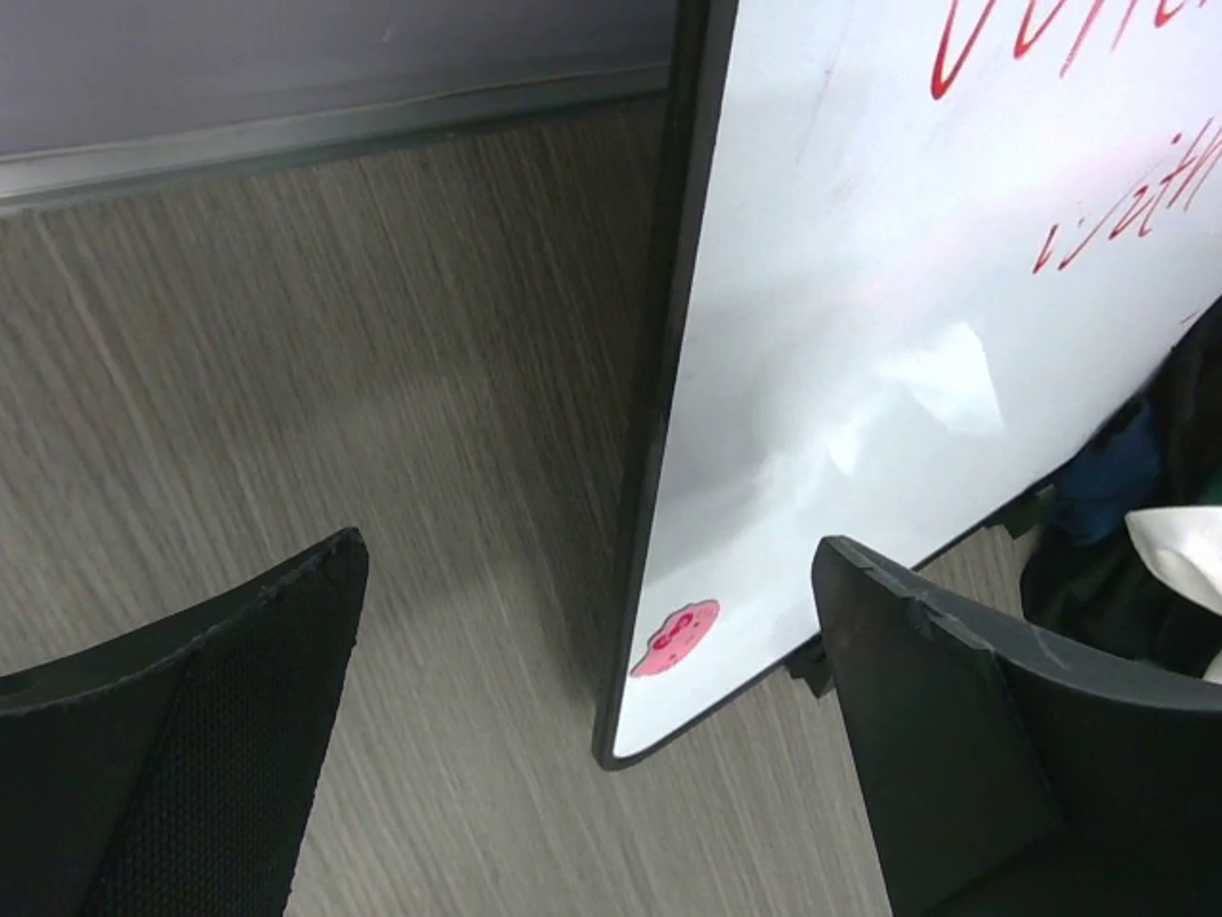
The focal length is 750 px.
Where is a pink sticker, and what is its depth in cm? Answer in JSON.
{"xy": [684, 629], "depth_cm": 19.8}
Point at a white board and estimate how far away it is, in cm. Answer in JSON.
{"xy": [961, 218], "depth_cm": 14.9}
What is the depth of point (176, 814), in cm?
8.3
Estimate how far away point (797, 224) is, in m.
0.12
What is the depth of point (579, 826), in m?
0.27
